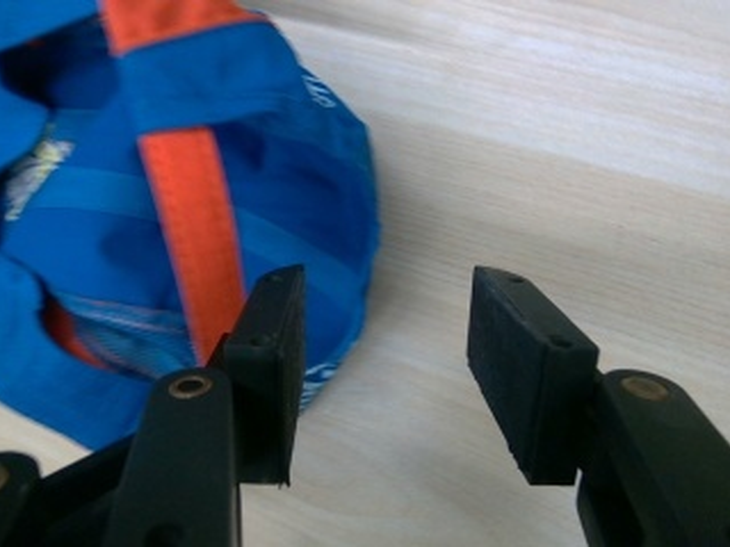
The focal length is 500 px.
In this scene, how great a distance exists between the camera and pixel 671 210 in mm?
153

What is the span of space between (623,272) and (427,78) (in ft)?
0.294

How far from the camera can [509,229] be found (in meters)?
0.164

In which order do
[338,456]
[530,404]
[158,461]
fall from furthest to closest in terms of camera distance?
[338,456] → [530,404] → [158,461]

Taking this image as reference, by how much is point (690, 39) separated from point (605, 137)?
3.6 cm

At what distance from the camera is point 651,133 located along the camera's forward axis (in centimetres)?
15.4

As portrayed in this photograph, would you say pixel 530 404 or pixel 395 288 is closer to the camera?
pixel 530 404

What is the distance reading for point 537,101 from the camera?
162 millimetres

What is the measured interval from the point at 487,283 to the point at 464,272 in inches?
2.79

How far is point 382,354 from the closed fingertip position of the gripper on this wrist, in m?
0.065

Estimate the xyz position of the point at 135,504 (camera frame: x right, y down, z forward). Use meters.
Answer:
(-0.023, 0.023, 0.049)

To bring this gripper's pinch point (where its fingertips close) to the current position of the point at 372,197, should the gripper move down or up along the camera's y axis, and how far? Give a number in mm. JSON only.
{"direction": "up", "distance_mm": 32}

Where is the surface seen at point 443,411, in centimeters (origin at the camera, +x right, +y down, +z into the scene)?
(2.7, 4.7, 16.9)

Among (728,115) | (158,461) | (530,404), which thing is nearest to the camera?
(158,461)

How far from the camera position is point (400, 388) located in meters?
0.173

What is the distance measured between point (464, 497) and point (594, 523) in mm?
109

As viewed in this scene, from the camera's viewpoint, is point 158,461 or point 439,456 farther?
point 439,456

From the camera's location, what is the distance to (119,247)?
0.154m

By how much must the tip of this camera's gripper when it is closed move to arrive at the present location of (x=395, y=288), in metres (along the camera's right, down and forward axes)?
(0.006, -0.001, 0.060)

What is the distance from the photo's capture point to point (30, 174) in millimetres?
203

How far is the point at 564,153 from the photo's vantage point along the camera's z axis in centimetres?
16.0

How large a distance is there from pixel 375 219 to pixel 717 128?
106mm

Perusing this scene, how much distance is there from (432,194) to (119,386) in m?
0.132

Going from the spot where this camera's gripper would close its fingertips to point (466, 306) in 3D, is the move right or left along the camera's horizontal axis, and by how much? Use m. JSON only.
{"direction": "right", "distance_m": 0.029}

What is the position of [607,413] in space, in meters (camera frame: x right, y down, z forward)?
(0.032, 0.019, 0.067)

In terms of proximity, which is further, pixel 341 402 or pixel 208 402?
pixel 341 402

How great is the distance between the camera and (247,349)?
0.238 feet
